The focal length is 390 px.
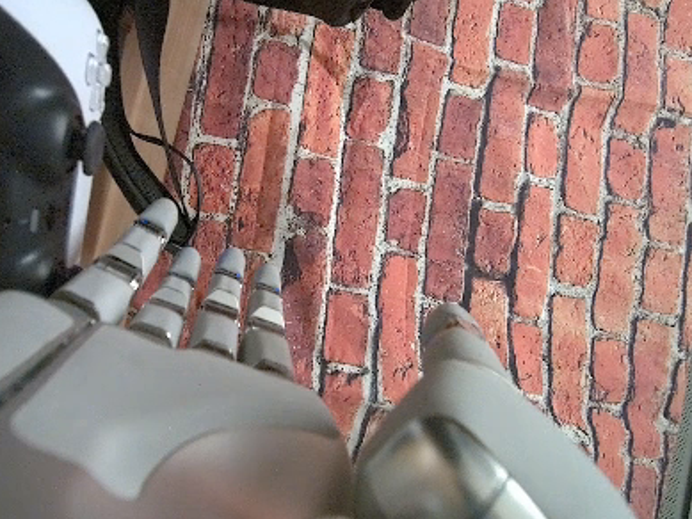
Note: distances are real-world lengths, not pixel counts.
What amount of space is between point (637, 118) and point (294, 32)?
1.769 ft

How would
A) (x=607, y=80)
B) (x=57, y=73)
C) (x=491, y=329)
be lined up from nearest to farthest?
(x=57, y=73)
(x=491, y=329)
(x=607, y=80)

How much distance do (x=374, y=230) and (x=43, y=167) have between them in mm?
472

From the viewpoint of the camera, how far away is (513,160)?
2.113 ft

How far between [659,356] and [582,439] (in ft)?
0.57

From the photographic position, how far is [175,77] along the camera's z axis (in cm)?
41.3

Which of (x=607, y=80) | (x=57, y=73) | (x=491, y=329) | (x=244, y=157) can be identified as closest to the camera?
(x=57, y=73)

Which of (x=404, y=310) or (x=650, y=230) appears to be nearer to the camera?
(x=404, y=310)

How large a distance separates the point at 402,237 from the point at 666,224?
414 millimetres

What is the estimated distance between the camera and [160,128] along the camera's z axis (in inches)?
9.23

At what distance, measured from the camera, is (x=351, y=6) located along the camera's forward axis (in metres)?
0.24

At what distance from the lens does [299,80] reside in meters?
0.54

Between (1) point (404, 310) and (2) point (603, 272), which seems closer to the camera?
(1) point (404, 310)

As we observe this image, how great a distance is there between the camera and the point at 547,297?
649 mm

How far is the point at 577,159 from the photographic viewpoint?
67.7 cm

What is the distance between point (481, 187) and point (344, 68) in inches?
9.99

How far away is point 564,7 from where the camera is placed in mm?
679

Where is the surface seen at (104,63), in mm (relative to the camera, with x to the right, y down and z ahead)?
(-92, -70, 134)

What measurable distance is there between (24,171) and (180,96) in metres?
0.40

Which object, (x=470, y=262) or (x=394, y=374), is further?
(x=470, y=262)

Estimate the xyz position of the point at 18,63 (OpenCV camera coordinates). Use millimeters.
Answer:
(-92, -51, 94)

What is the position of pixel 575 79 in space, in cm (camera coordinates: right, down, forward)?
(33.4, -25.3, 68.0)

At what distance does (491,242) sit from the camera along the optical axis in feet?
2.05
